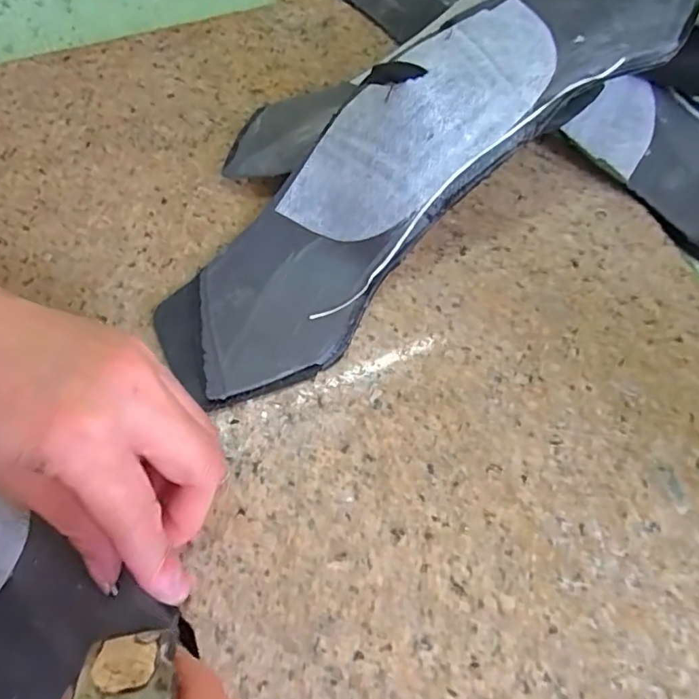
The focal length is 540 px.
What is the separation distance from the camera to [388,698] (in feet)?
0.671

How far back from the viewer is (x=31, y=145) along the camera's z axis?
11.02 inches

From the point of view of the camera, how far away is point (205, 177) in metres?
0.283

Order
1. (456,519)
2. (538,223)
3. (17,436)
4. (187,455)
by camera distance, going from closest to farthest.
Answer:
(17,436) → (187,455) → (456,519) → (538,223)

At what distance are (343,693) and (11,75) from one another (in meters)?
0.362

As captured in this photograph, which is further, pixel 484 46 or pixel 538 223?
pixel 538 223

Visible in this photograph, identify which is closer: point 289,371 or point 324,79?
point 289,371

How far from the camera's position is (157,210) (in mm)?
272

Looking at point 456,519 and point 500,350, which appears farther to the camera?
point 500,350

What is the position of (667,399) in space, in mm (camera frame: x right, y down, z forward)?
(143, 21, 259)

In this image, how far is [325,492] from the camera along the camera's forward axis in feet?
0.748

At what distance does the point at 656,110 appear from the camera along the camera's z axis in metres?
0.301

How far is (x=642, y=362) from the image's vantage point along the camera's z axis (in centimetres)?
26.6

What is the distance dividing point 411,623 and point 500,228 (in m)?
0.191

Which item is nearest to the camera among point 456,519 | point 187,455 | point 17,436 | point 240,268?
point 17,436

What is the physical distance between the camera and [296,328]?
0.820 ft

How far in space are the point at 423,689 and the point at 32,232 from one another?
0.264 m

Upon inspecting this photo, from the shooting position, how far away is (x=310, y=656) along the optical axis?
20.6cm

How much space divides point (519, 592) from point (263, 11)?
0.359 meters

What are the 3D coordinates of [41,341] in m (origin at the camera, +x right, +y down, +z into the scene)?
(-0.098, -0.003, 0.165)

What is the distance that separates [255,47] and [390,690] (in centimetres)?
34.4

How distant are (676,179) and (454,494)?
0.221m

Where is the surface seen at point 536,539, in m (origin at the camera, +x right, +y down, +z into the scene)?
(0.073, 0.074, 0.230)
